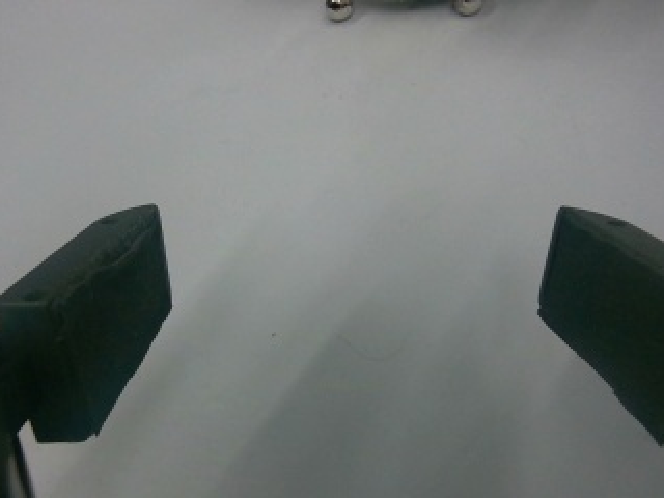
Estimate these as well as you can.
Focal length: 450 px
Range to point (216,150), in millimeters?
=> Roughly 180 millimeters.
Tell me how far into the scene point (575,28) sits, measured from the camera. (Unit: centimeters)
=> Depth: 17.5 centimeters.
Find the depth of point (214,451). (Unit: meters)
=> 0.121 meters.
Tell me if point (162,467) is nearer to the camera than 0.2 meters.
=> yes
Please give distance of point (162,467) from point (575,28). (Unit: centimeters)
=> roughly 21.0 centimeters
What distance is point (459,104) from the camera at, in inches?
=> It's 6.6 inches away.
